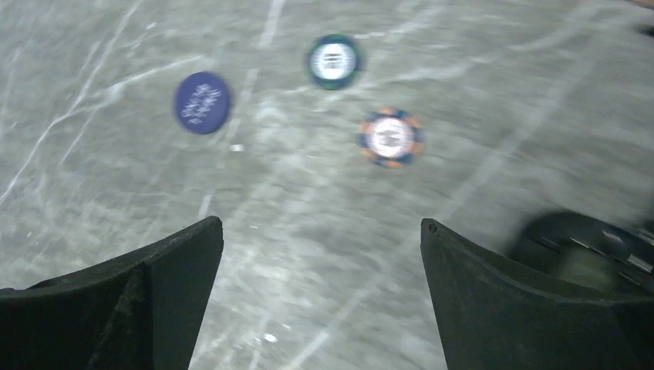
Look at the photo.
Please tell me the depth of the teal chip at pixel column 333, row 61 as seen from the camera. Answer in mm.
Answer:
about 237 mm
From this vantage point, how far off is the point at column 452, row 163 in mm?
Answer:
about 222 mm
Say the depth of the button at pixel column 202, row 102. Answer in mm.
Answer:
about 256 mm
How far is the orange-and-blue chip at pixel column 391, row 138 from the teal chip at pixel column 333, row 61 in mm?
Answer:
about 69 mm
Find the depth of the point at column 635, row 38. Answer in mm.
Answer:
about 203 mm
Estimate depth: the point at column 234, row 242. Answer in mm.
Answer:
about 252 mm
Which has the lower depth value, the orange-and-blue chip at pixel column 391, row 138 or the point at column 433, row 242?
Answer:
the point at column 433, row 242
